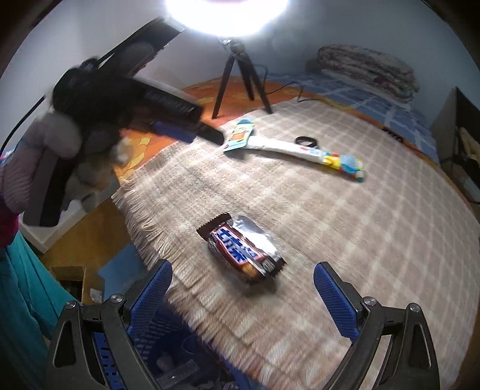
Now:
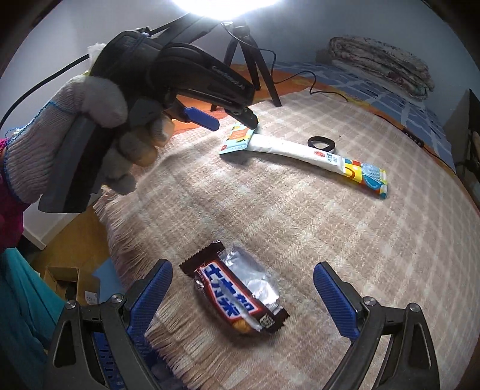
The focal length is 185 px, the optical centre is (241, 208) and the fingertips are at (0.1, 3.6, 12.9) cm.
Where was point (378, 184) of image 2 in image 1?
[354, 170]
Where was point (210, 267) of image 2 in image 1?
[221, 230]
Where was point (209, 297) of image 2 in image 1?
[221, 251]
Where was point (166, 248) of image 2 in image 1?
[183, 222]
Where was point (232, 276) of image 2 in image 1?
[238, 235]
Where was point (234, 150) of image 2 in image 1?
[235, 148]
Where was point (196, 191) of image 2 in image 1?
[206, 179]
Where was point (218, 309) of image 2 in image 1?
[229, 258]
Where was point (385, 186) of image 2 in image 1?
[361, 172]
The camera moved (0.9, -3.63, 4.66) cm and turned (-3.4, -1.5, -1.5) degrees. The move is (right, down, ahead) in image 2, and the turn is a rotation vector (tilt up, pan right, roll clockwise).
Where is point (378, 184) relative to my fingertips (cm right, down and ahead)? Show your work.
Same point in image 1: (354, 170)
Lens distortion: too large to triangulate
Depth by eye ≈ 17.9 cm
Right of the camera ≈ 16.8 cm
Down from the camera ≈ -3.0 cm
Offset = (right, down, depth) - fingertips = (16.8, -3.0, 17.9) - (0.1, 3.6, 12.9) = (16.7, -6.6, 5.0) cm
Is that point where the fingertips would close? no
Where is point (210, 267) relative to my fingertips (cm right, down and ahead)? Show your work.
Same point in image 1: (221, 230)
Lens distortion: small
With the camera's turn undone = (221, 230) rotated by (3.4, 1.5, 1.5) degrees = (226, 218)
Parallax in y = 218 - 267 = -49 px
Pixels from centre = 218 - 208 = 10 px
Depth = (focal length × move down - pixels from centre × move ahead) / parallax = (185 × (-3.63) - 10 × 4.66) / (-49) = (-671.55 - 46.6) / (-49) = -718.15 / (-49) = 14.7 cm
Right of the camera ≈ -2.6 cm
Down from the camera ≈ 4.9 cm
Offset = (right, down, depth) - fingertips = (-2.6, 4.9, 14.7) - (0.1, 3.6, 12.9) = (-2.7, 1.3, 1.8) cm
Is that point where the fingertips would close? maybe
